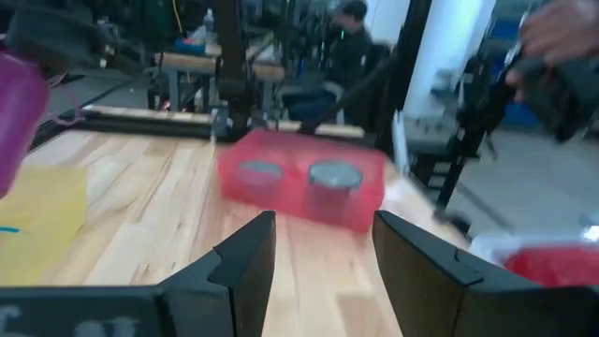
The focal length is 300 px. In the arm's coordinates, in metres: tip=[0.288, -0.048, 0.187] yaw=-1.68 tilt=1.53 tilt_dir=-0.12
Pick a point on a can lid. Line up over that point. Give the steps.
Can lid: at (335, 174)
Where the gripper would land: below the image
Gap right in the image ≈ 0.055 m
Gap up in the image ≈ 0.335 m
Image right, in the arm's axes = (cos(yaw), sin(yaw)) = (cos(-1.68), sin(-1.68)) = (-0.109, -0.994)
Image up, in the arm's axes = (-sin(yaw), cos(yaw)) = (0.994, -0.109)
Move = gap right × image right + gap up × image up = 0.055 × (-0.109, -0.994) + 0.335 × (0.994, -0.109) = (0.327, -0.091) m
Target = tip + move = (0.288, -0.048) + (0.327, -0.091) = (0.615, -0.139) m
Distance to move = √(0.327² + (-0.091)²) = 0.339 m
Lined up before moving (within 0.02 m)? 0.339 ≥ 0.02, so no
